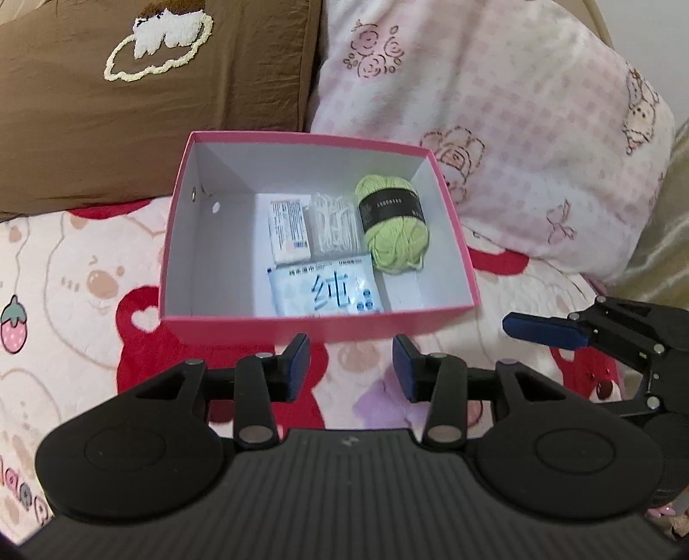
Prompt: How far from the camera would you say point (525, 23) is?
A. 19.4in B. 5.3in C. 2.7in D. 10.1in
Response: D.

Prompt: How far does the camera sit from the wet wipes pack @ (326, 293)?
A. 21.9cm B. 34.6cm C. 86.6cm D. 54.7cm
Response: B.

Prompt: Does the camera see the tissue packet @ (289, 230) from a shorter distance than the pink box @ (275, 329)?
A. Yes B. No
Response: B.

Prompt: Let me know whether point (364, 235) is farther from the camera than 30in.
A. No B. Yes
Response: A.

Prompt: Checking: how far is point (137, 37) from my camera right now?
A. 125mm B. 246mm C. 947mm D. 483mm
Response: B.

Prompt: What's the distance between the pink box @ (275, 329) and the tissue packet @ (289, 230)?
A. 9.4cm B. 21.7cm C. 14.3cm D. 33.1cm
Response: C.

